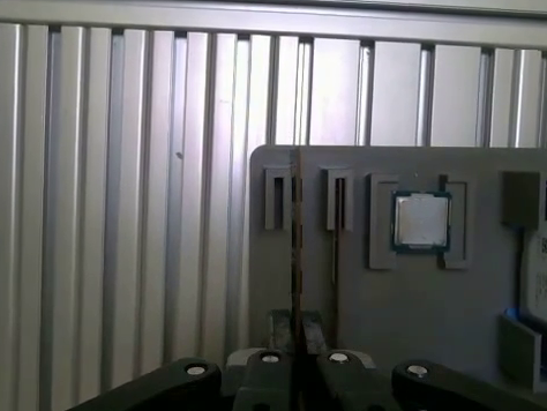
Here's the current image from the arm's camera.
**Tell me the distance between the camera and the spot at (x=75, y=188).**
29 cm

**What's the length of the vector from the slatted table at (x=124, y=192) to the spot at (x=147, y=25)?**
11 cm

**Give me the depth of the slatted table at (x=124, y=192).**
29 cm

